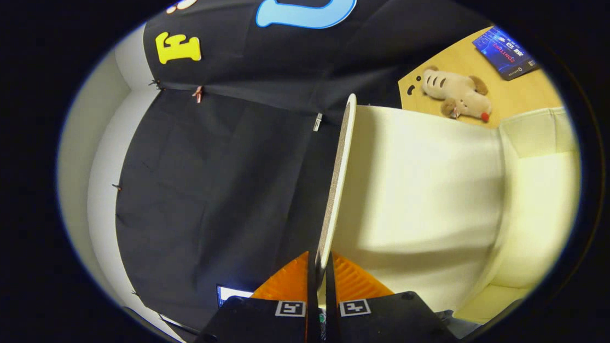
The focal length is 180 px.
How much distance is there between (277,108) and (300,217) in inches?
25.84

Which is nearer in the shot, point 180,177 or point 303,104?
point 180,177

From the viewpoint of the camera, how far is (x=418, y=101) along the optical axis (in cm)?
50.4

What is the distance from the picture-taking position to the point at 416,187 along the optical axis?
15.1 centimetres

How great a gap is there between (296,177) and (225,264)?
61.2 centimetres

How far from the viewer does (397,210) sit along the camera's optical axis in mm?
149

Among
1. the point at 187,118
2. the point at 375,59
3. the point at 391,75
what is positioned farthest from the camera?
the point at 187,118

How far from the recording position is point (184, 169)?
73.6 centimetres

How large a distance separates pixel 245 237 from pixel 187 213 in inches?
12.30

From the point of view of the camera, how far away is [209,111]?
816 millimetres

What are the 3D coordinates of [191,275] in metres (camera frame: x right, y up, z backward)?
(-0.600, -0.590, -0.622)

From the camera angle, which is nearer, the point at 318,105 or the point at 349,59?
the point at 349,59

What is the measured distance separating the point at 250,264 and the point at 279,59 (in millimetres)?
1093

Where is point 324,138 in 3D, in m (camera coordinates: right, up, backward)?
(0.099, 0.204, -0.934)

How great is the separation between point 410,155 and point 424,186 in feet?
0.13

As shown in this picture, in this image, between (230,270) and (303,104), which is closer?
(230,270)

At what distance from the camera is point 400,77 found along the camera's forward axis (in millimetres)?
649

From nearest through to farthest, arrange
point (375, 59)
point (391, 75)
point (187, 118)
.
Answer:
point (375, 59)
point (391, 75)
point (187, 118)

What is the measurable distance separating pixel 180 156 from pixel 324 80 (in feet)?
2.73

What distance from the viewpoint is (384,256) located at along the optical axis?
14.2 cm

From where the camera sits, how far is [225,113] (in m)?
0.84

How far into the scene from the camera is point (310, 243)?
2.642 feet

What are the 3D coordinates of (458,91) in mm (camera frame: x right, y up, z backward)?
(346, 224, -257)
